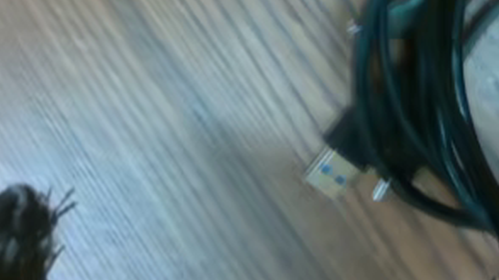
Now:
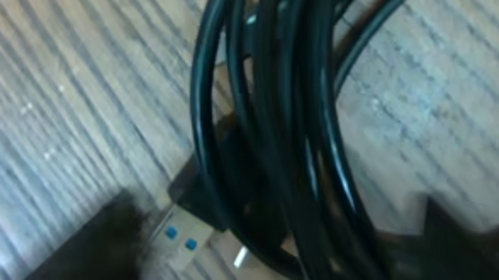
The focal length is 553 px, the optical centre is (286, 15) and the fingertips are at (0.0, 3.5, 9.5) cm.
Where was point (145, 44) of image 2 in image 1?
[303, 25]
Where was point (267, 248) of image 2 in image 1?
[403, 181]
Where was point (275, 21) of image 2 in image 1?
[412, 11]
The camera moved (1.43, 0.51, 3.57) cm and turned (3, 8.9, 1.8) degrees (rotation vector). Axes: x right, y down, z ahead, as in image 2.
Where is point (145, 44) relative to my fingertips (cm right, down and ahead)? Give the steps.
Match in image 1: (303, 25)
Lens distortion: small
Without the rotation = (303, 25) rotated by (-3, -8.9, -1.8) degrees = (217, 55)
Parallax in x = 217 - 145 = 72 px
Pixels from centre = 217 - 286 = -69 px
Depth = (focal length · move right - pixels from centre · move ahead) / parallax = (553 · 1.43 - (-69) · 3.57) / 72 = (790.79 - (-246.33)) / 72 = 1037.12 / 72 = 14.4 cm
Right of the camera = (x - centre x) · depth / focal length = (145 - 286) · 14.4 / 553 = -3.7 cm
Down from the camera = (y - centre y) · depth / focal length = (44 - 15) · 14.4 / 553 = 0.8 cm
Offset = (right, down, depth) - fingertips = (-3.7, 0.8, 14.4) - (0.0, 3.5, 9.5) = (-3.7, -2.7, 4.9) cm
Between the fingers? no
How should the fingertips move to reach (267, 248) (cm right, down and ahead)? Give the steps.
Match in image 1: (403, 181)
Lens distortion: small
Without the rotation = (403, 181) rotated by (-3, -8.9, -1.8) degrees = (322, 207)
Parallax in x = 322 - 267 = 55 px
Pixels from centre = 322 - 286 = 36 px
Depth = (focal length · move right - pixels from centre · move ahead) / parallax = (553 · 1.43 - 36 · 3.57) / 55 = (790.79 - 128.52) / 55 = 662.27 / 55 = 12.0 cm
Right of the camera = (x - centre x) · depth / focal length = (267 - 286) · 12.0 / 553 = -0.4 cm
Down from the camera = (y - centre y) · depth / focal length = (248 - 15) · 12.0 / 553 = 5.1 cm
Offset = (right, down, depth) - fingertips = (-0.4, 5.1, 12.0) - (0.0, 3.5, 9.5) = (-0.4, 1.6, 2.5) cm
Between the fingers? no
